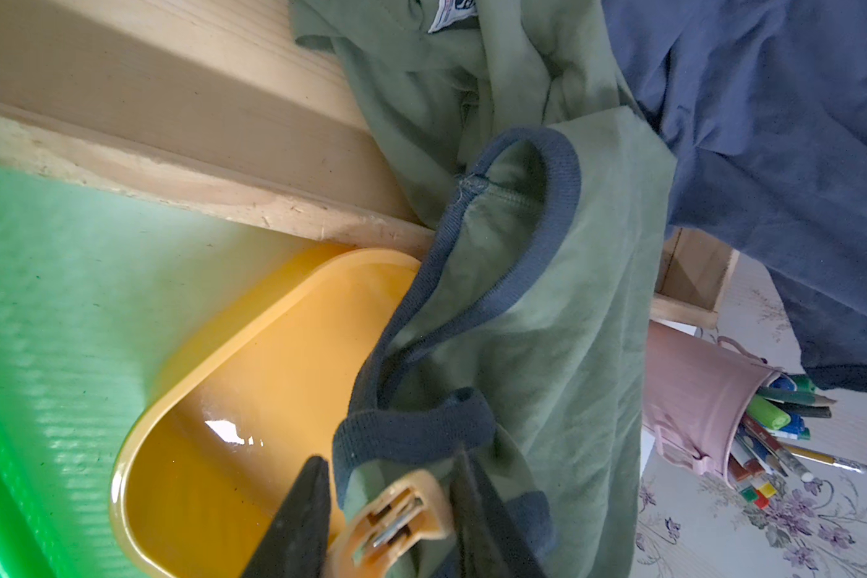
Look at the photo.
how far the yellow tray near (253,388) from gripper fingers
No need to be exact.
The yellow tray near (253,388) sits 6 inches from the gripper's fingertips.
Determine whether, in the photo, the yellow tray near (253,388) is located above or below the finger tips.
The yellow tray near (253,388) appears above the finger tips in the photo.
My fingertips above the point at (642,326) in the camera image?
No.
